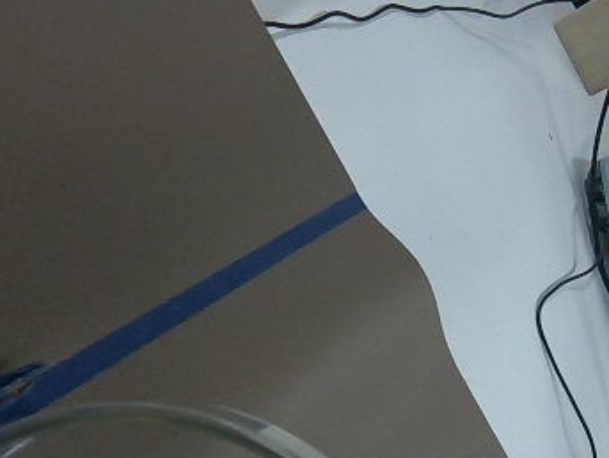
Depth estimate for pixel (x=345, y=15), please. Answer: About 634 mm
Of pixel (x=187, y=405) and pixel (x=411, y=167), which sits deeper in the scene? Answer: Pixel (x=411, y=167)
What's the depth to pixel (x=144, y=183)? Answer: About 321 mm
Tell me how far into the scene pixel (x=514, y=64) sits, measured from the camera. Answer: About 802 mm
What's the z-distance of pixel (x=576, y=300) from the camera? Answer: About 723 mm
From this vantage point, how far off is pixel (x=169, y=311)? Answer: About 305 mm
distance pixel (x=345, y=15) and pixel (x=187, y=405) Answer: About 413 mm
